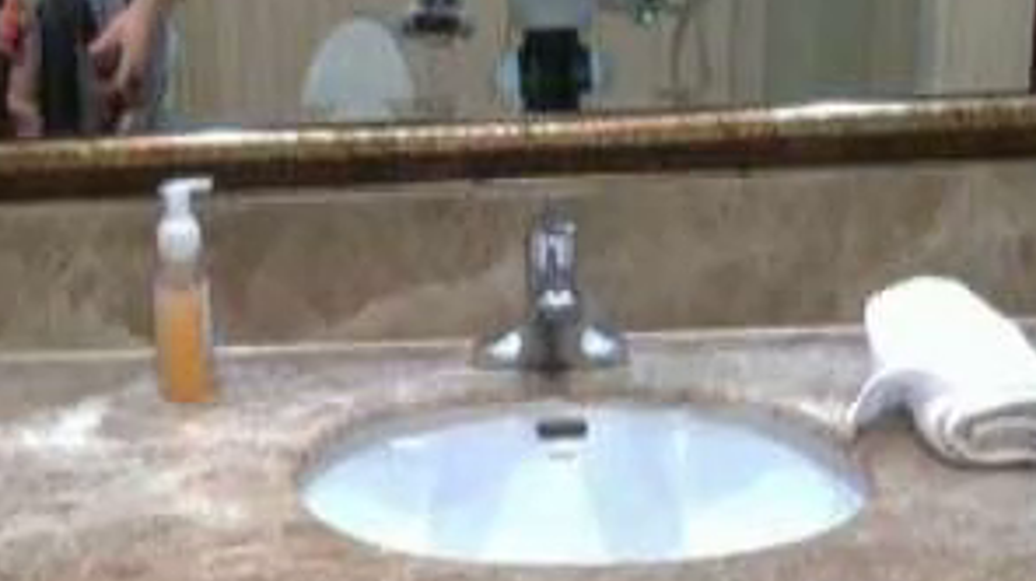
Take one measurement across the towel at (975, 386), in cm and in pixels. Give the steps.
True span ~ 10.8 cm
Edges: (961, 464), (990, 306)
Apparent span = sqrt((990 - 961)**2 + (464 - 306)**2) = 161 px
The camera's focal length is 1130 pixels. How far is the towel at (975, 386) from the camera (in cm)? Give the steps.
Distance = focal length * true span / apparent span = 1130 * 10.8 / 161 = 75.8 cm
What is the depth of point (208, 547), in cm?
72.0
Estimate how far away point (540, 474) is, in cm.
92.4
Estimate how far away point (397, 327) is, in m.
1.039
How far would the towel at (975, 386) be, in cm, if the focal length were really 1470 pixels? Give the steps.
Distance = focal length * true span / apparent span = 1470 * 10.8 / 161 = 98.6 cm
